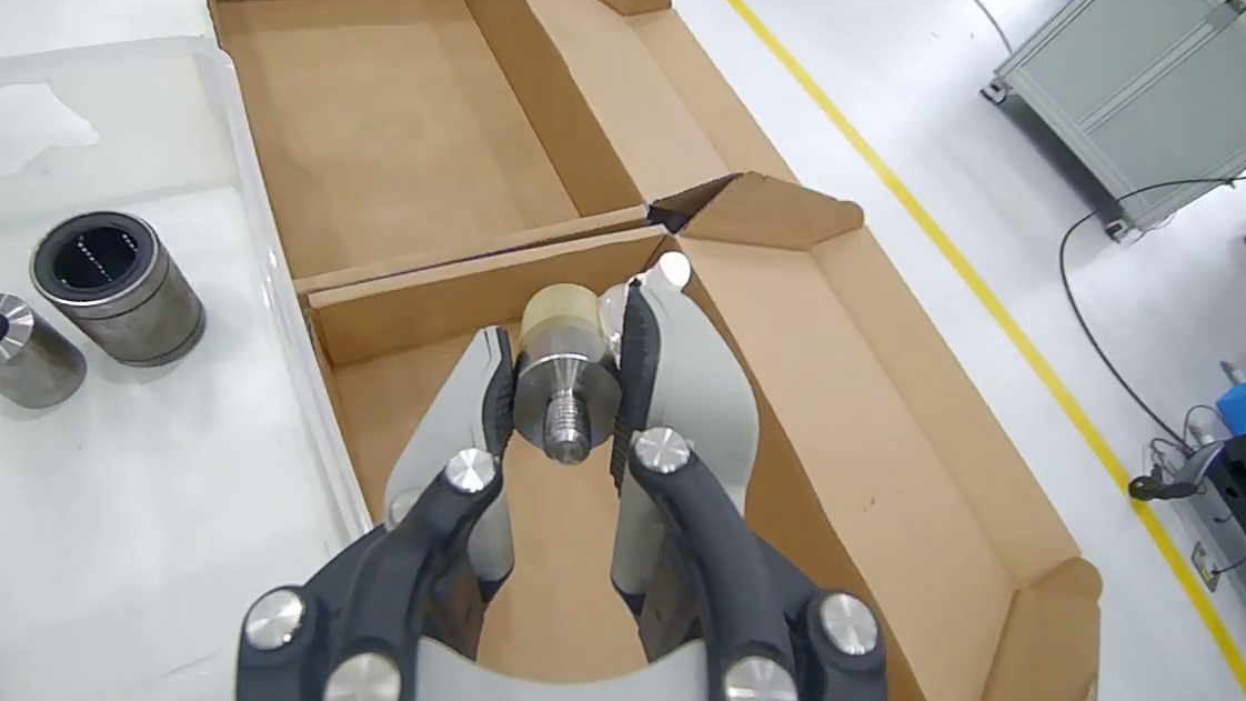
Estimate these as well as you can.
> Estimate the physical length of the small steel cylinder at pixel (132, 317) from the picture.
(A) 16.1 cm
(B) 8.2 cm
(B) 8.2 cm
> The small steel cylinder at pixel (132, 317): how wide?
(A) 5.2 cm
(B) 2.9 cm
(A) 5.2 cm
> How far is the small steel cylinder at pixel (132, 317) from where the picture was taken?
(A) 24.0 cm
(B) 13.7 cm
(A) 24.0 cm
